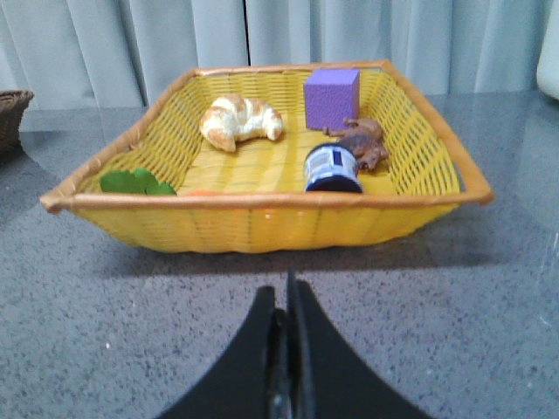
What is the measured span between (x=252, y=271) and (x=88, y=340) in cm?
11.2

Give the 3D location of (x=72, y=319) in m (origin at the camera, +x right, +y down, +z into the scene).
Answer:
(-0.130, 0.076, 0.276)

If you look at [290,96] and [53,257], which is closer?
[53,257]

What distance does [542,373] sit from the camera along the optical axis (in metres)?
0.218

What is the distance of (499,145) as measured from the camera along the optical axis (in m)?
0.500

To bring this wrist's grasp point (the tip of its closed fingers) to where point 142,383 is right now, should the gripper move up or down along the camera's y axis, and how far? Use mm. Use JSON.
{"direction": "down", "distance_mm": 65}

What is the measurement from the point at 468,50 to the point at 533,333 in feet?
1.907

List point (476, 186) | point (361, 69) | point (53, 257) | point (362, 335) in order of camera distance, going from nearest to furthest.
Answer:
point (362, 335) → point (476, 186) → point (53, 257) → point (361, 69)

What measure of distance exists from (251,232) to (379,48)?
1.769 feet

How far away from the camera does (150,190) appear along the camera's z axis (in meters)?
0.319

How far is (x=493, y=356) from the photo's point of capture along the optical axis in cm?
22.9

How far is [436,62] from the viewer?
2.312ft

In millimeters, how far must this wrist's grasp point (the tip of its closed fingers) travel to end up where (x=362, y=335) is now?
147

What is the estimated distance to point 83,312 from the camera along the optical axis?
0.924 ft

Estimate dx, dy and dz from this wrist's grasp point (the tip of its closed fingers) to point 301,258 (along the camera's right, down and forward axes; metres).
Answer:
(0.016, 0.012, 0.203)

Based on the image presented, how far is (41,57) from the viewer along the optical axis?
0.745m

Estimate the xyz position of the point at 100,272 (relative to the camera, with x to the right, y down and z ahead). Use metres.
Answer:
(-0.130, 0.054, 0.320)

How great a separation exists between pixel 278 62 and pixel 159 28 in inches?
8.04

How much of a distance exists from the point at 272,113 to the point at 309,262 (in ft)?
0.847

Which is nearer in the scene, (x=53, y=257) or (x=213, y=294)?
(x=213, y=294)

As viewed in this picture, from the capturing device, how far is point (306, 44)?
0.722 meters

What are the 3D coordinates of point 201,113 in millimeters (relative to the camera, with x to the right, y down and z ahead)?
(-100, -114, 573)

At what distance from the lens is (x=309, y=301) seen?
100mm

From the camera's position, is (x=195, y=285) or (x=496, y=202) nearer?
(x=195, y=285)

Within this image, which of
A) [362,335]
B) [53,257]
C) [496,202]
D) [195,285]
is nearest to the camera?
[362,335]

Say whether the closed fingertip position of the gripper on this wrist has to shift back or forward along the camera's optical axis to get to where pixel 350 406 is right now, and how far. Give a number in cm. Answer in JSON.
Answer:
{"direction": "back", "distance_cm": 5.4}

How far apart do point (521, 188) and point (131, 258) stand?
13.73 inches
